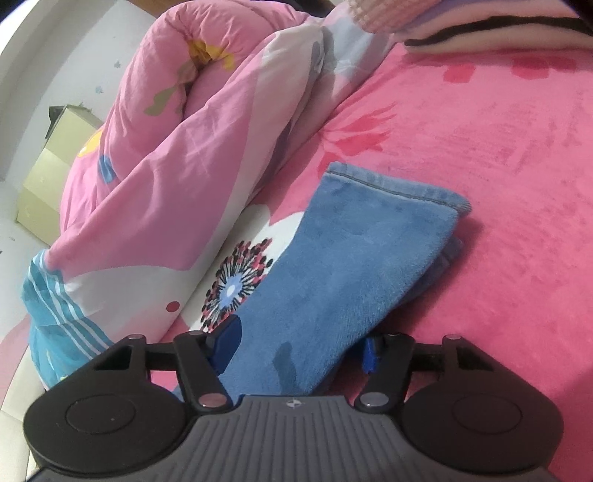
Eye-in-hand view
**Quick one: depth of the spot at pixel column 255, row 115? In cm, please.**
28.4 centimetres

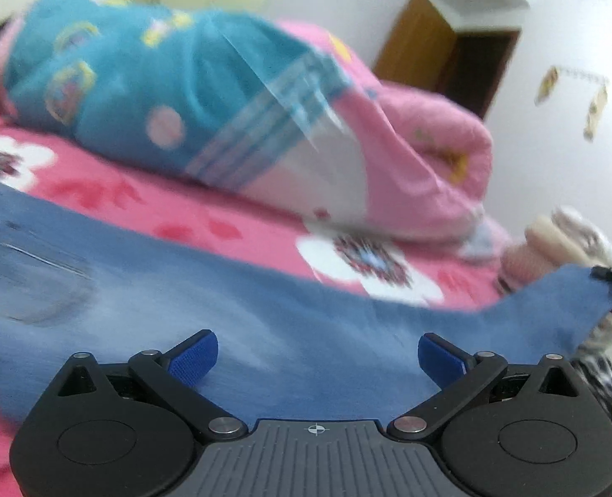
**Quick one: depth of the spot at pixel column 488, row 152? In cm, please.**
60.1 centimetres

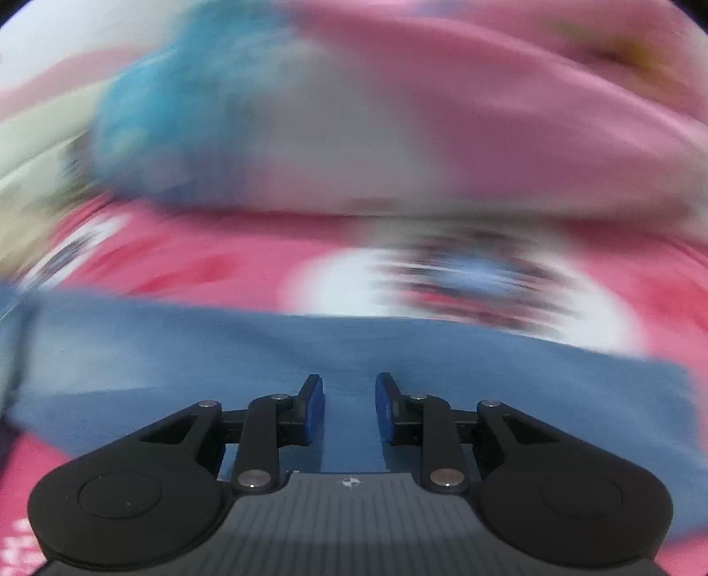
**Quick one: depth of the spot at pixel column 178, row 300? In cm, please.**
25.7 centimetres

